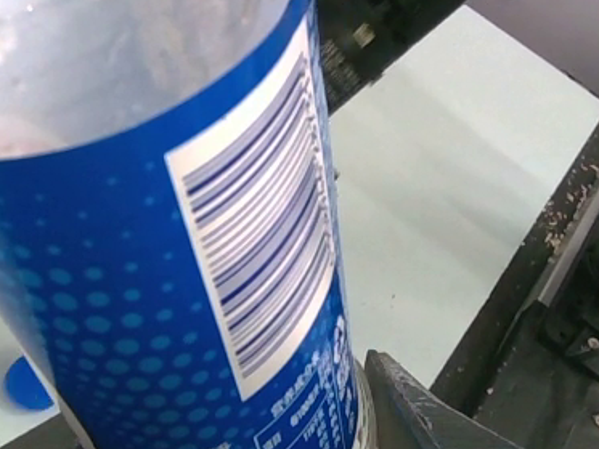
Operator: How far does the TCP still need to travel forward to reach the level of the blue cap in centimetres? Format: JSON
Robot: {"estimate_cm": 9.5}
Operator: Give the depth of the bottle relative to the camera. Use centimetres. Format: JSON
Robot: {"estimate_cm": 5.5}
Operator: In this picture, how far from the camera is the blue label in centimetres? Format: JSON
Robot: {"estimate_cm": 6.3}
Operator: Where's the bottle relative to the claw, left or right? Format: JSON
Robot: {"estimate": "left"}
